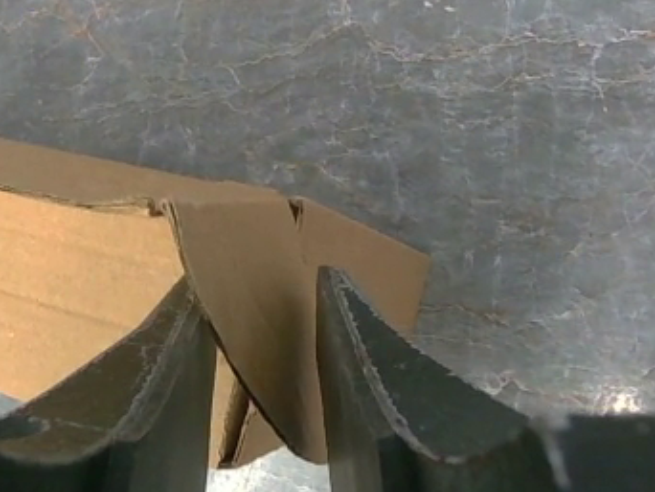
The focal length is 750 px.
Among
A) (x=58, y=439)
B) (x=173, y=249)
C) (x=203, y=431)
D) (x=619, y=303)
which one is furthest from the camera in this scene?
(x=619, y=303)

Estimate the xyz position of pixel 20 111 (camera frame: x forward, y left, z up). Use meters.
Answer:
(0.406, 0.173, 0.075)

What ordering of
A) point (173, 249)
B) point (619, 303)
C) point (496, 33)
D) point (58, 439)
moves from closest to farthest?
point (58, 439)
point (173, 249)
point (619, 303)
point (496, 33)

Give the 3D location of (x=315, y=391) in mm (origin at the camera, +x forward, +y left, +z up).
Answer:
(153, 3, -29)

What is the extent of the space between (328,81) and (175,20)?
0.09 m

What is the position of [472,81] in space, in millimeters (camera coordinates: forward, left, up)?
(337, -65, 74)

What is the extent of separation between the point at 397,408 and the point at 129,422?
0.03 meters

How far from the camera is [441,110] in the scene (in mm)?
340

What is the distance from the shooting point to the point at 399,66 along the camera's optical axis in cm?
34.7

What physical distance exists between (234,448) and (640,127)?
23.4 cm

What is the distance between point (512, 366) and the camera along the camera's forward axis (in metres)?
0.32

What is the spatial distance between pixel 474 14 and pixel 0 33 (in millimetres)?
269

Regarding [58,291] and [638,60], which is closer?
[58,291]

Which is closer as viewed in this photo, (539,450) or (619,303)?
(539,450)

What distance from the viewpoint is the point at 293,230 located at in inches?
6.03

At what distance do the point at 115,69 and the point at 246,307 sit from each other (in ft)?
0.98

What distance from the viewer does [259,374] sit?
133 millimetres

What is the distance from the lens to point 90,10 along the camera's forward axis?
0.40 meters

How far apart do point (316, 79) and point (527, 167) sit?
10.7 cm

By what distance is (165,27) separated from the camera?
38.4 centimetres

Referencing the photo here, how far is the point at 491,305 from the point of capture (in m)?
0.33

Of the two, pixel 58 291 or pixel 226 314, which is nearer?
pixel 226 314

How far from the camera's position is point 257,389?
0.13m
